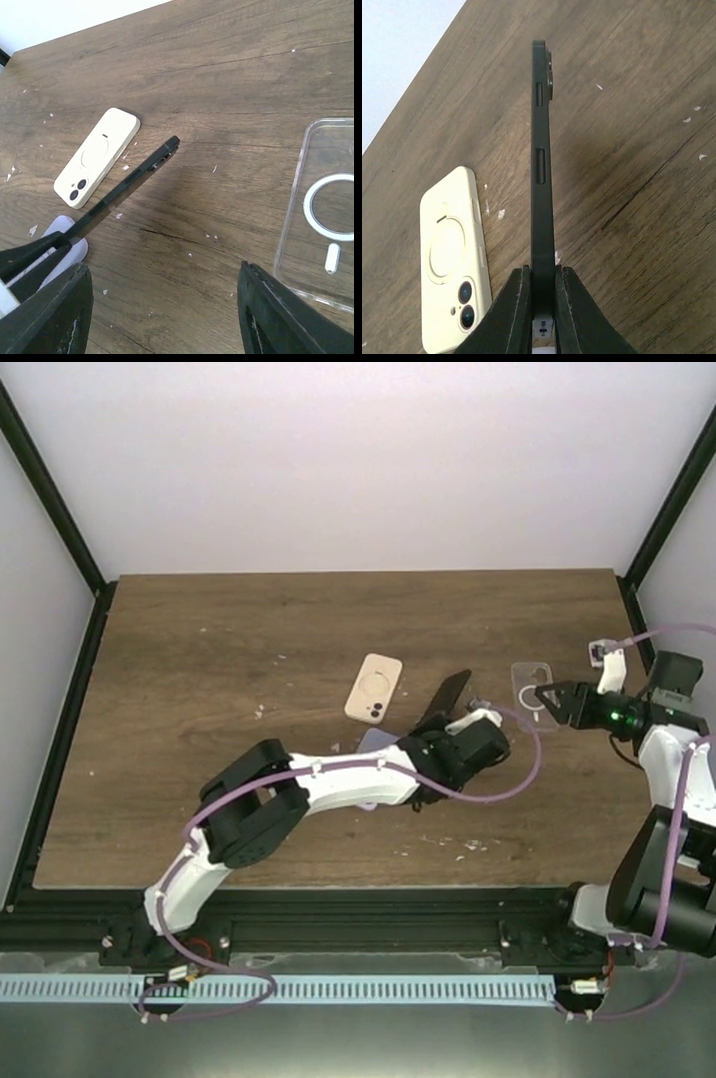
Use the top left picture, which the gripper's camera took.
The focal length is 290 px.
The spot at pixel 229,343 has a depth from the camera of 22.8 cm.
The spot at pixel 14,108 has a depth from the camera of 63.9 cm.
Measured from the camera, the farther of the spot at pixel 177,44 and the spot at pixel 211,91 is the spot at pixel 177,44.
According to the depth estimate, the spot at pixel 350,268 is 21.3 cm from the camera.
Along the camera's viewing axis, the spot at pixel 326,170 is 25.2 cm out.
